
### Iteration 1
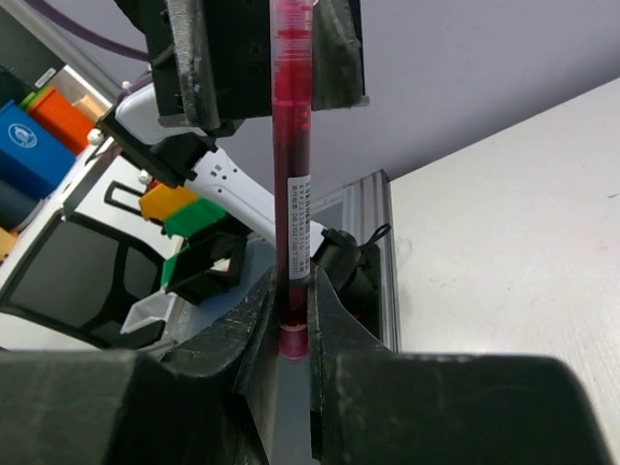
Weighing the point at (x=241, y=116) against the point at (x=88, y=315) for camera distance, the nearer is the point at (x=241, y=116).
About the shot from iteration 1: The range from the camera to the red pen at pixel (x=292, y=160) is 0.10 meters.

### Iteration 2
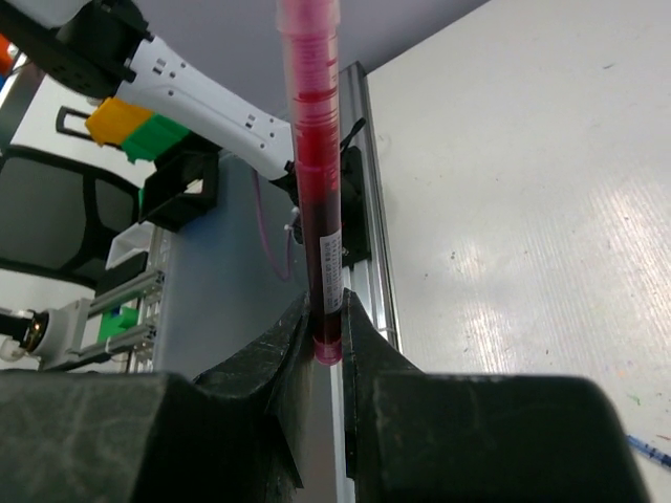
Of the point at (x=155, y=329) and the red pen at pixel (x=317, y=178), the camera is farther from the point at (x=155, y=329).
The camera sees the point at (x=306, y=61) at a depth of 0.07 meters.
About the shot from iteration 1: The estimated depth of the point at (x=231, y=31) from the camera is 0.17 meters.
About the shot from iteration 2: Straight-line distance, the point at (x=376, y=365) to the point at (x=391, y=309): 0.45 meters.

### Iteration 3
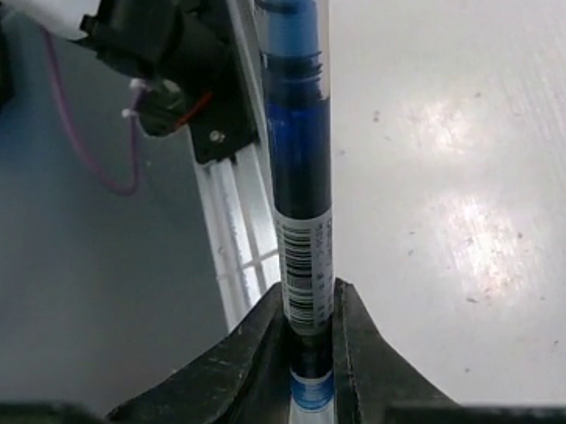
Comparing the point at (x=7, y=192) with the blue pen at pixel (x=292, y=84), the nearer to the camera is the blue pen at pixel (x=292, y=84).
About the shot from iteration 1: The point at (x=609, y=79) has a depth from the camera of 0.68 meters.
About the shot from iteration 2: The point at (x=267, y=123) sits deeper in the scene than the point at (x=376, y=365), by 0.40 meters.

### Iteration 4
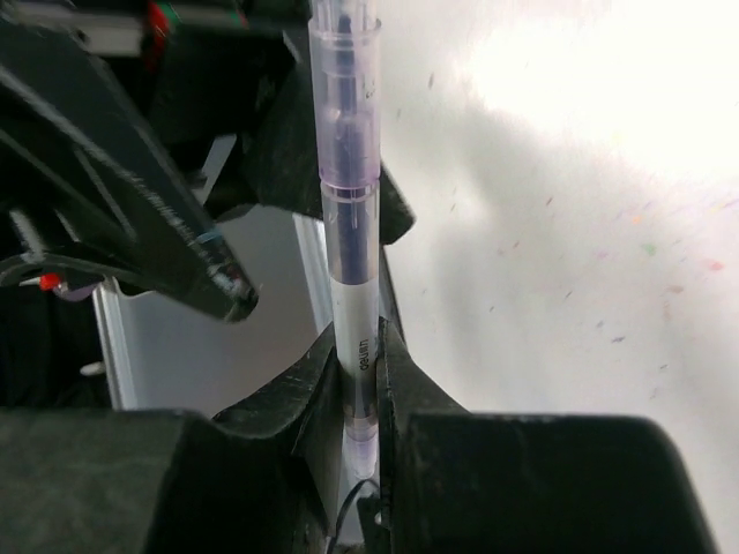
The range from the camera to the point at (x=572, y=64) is 0.33 meters.
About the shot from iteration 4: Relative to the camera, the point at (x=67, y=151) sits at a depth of 0.11 meters.
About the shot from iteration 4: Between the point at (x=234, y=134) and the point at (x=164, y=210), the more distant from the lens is the point at (x=234, y=134).
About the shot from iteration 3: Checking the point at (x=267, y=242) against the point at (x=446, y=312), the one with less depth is the point at (x=446, y=312).
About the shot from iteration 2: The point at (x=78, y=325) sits 0.95 meters from the camera.
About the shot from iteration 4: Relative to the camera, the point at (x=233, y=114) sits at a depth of 0.17 meters.
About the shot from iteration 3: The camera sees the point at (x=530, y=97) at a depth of 0.42 meters.
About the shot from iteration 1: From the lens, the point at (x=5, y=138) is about 1.83 meters away.
